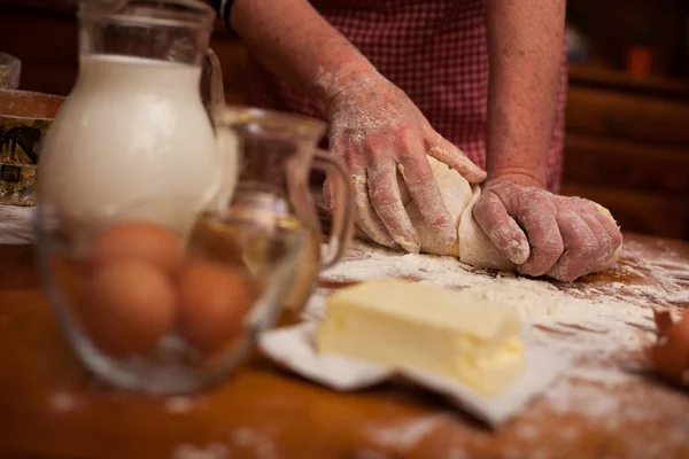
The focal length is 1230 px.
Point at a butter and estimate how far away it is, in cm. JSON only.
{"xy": [426, 332], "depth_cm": 67.3}
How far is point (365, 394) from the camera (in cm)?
67.9
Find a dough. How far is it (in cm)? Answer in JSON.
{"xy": [464, 223], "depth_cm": 102.5}
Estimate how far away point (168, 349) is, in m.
0.645
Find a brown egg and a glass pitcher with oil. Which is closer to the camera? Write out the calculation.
Brown egg: at (126, 306), depth ≈ 62.0 cm
Glass pitcher with oil: at (277, 194), depth ≈ 74.5 cm
Depths: 62.0 < 74.5
Answer: brown egg
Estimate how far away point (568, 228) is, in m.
0.975
